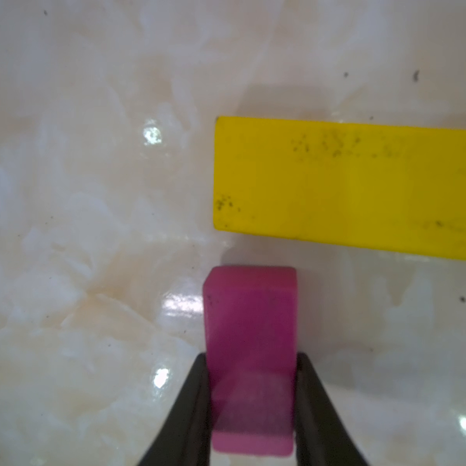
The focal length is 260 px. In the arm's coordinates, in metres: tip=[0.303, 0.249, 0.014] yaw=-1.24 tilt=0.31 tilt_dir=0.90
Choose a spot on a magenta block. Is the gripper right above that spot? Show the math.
Magenta block: at (250, 319)
Going straight down, the gripper lands at: (262, 373)
Error right in the image ≈ -0.001 m
Error up in the image ≈ 0.027 m
Image right, in the arm's axes = (cos(yaw), sin(yaw)) = (cos(-1.24), sin(-1.24)) = (0.325, -0.946)
Image up, in the arm's axes = (-sin(yaw), cos(yaw)) = (0.946, 0.325)
Move = error right × image right + error up × image up = -0.001 × (0.325, -0.946) + 0.027 × (0.946, 0.325) = (0.025, 0.010) m
Goal = tip + move = (0.303, 0.249) + (0.025, 0.010) = (0.328, 0.259) m
Length of the move = √(0.025² + 0.010²) = 0.027 m
Lined up (within 0.02 m)? 0.027 ≥ 0.02, so no
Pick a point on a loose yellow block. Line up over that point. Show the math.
Loose yellow block: at (412, 193)
Going straight down, the gripper lands at: (262, 373)
Error right in the image ≈ 0.041 m
Error up in the image ≈ 0.063 m
Image right, in the arm's axes = (cos(yaw), sin(yaw)) = (cos(-1.24), sin(-1.24)) = (0.325, -0.946)
Image up, in the arm's axes = (-sin(yaw), cos(yaw)) = (0.946, 0.325)
Move = error right × image right + error up × image up = 0.041 × (0.325, -0.946) + 0.063 × (0.946, 0.325) = (0.073, -0.018) m
Goal = tip + move = (0.303, 0.249) + (0.073, -0.018) = (0.376, 0.231) m
Length of the move = √(0.073² + (-0.018)²) = 0.075 m
Lined up before moving (within 0.02 m)? 0.075 ≥ 0.02, so no
